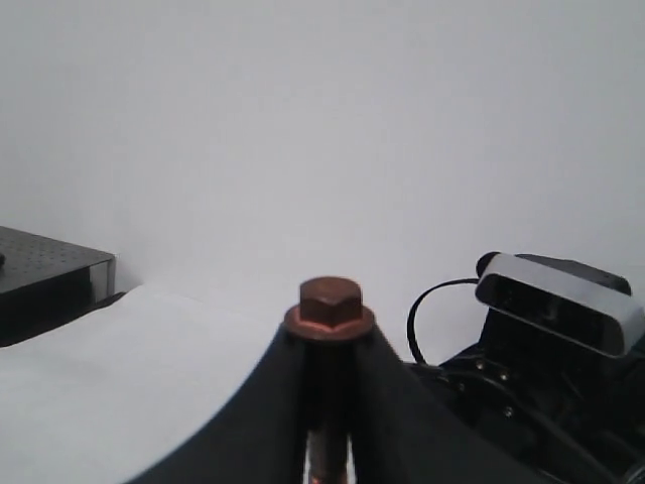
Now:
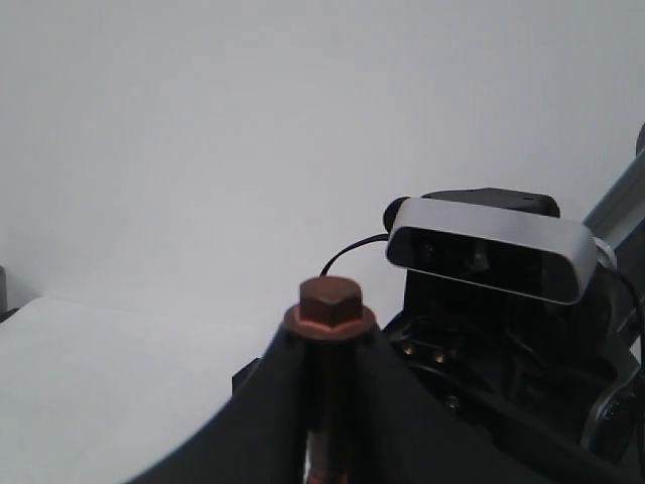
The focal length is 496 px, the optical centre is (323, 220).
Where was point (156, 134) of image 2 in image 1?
[254, 157]
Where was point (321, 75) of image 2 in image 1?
[408, 118]
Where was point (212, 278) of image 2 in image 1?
[289, 289]
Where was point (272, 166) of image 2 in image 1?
[353, 196]
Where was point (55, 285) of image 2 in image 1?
[156, 276]
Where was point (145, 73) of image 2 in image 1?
[250, 102]
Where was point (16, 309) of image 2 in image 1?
[122, 293]
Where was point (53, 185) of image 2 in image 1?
[163, 190]
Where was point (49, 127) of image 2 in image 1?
[165, 141]
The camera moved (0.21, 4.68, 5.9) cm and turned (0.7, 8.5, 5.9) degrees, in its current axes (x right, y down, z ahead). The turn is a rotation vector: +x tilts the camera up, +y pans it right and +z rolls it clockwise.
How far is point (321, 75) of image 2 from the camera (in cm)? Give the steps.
In image 1: (408, 118)
Lens distortion: small
With the camera's turn undone = (408, 118) rotated by (-0.7, -8.5, -5.9) degrees = (323, 121)
Parallax in y = 121 - 75 = 46 px
Pixels from centre = 121 - 220 = -99 px
Depth = (focal length · move down - pixels from centre · move ahead) / parallax = (496 · 4.68 - (-99) · 5.9) / 46 = (2321.28 - (-584.1)) / 46 = 2905.38 / 46 = 63.2 cm
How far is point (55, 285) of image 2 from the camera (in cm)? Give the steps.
In image 1: (156, 276)
Lens distortion: small
With the camera's turn undone = (156, 276) rotated by (-0.7, -8.5, -5.9) degrees = (76, 308)
Parallax in y = 308 - 285 = 23 px
Pixels from centre = 308 - 220 = 88 px
Depth = (focal length · move down - pixels from centre · move ahead) / parallax = (496 · 4.68 - 88 · 5.9) / 23 = (2321.28 - 519.2) / 23 = 1802.08 / 23 = 78.4 cm
